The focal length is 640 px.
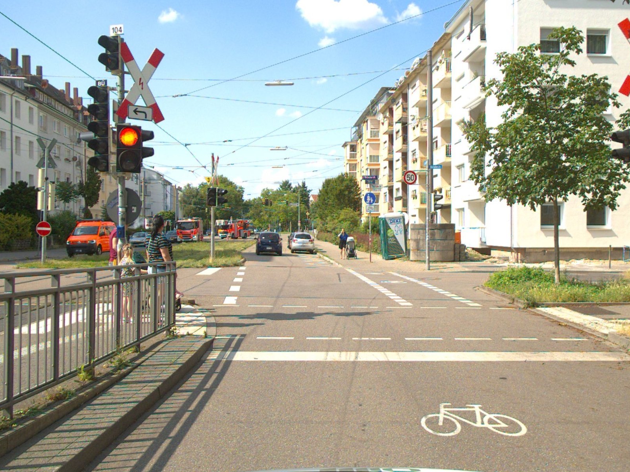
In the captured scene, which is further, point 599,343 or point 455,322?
point 455,322

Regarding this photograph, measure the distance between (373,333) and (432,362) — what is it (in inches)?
80.0

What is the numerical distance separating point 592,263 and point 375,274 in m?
12.5

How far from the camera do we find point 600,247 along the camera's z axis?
31855 millimetres

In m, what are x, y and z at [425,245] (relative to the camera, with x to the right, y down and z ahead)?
(5.24, 0.44, 30.08)

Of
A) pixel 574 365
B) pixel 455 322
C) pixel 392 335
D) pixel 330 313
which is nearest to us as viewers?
pixel 574 365

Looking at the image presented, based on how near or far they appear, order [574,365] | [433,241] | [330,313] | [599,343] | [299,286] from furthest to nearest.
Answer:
1. [433,241]
2. [299,286]
3. [330,313]
4. [599,343]
5. [574,365]

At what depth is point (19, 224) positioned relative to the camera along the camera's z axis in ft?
150

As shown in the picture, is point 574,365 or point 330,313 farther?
point 330,313

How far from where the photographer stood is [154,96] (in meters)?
10.9

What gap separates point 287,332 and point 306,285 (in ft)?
28.1

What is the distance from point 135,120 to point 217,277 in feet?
33.8

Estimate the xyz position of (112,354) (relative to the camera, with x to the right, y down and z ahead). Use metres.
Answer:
(-1.97, 1.10, 6.26)

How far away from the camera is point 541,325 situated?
32.8 feet

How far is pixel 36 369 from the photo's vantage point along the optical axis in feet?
15.4

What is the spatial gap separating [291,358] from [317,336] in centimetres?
160

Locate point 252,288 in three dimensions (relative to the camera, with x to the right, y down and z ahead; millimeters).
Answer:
(-1634, 1313, 16885)

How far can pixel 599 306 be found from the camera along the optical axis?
491 inches

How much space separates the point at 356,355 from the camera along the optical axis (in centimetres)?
767

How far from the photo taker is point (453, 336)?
898cm

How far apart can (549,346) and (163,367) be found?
489 centimetres

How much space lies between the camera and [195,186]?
27.5 metres
